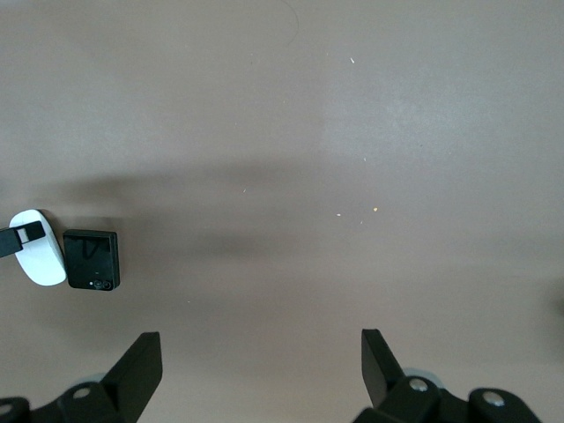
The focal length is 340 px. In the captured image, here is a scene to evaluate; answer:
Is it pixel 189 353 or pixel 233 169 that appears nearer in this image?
pixel 233 169

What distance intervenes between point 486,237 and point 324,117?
245 mm

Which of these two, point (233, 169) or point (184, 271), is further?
point (184, 271)

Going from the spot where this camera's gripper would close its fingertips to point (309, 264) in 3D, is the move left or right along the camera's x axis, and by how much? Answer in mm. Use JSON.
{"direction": "right", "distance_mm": 44}

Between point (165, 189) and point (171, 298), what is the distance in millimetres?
157

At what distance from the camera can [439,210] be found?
414 mm

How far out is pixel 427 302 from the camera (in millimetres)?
438

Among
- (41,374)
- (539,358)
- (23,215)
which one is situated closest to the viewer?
(539,358)

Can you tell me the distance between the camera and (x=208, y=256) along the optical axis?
0.46m

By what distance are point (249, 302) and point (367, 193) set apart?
0.22 meters

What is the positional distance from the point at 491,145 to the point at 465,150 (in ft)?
0.09

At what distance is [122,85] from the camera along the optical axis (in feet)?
1.42

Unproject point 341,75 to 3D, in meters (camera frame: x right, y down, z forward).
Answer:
(0.067, -0.161, 0.397)

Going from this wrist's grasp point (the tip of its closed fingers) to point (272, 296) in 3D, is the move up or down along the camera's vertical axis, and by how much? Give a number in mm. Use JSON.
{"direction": "down", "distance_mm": 54}

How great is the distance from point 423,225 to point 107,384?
1.268ft

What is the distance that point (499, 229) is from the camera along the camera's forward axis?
40.9cm

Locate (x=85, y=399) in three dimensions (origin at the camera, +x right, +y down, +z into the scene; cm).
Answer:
(-5.9, 5.5, 10.0)

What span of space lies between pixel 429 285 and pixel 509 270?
97mm

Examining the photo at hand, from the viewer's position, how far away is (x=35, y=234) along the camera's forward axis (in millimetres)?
464

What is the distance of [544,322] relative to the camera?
0.42 m

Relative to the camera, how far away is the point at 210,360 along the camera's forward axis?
0.50 m

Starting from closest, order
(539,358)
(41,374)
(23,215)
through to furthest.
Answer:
1. (539,358)
2. (23,215)
3. (41,374)

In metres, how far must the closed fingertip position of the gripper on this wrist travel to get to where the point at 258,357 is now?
0.35

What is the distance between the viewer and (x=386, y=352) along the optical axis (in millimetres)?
127

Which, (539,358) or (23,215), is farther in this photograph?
(23,215)

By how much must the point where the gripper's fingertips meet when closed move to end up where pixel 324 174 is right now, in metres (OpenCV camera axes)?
(0.061, -0.107, 0.259)

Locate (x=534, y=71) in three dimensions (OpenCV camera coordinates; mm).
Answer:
(275, -155, 371)
